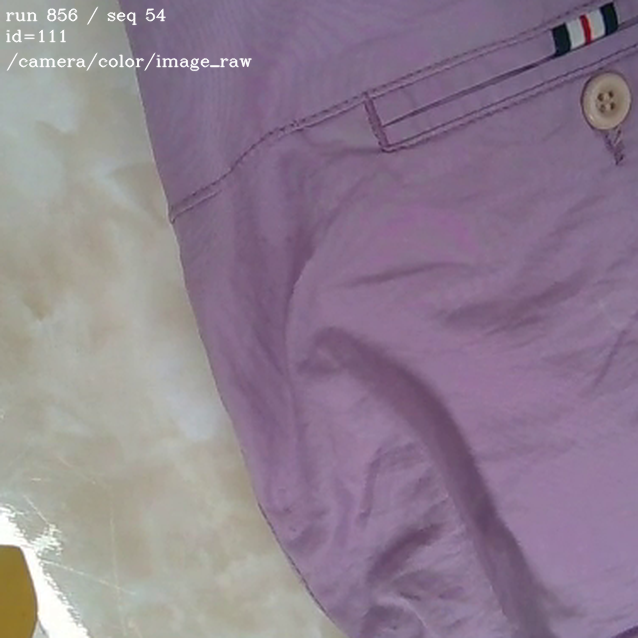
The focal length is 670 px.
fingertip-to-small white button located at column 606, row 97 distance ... 16 cm.
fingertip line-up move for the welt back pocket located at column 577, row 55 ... Right: 6 cm, up: 6 cm.
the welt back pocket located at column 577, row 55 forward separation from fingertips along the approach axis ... 13 cm.
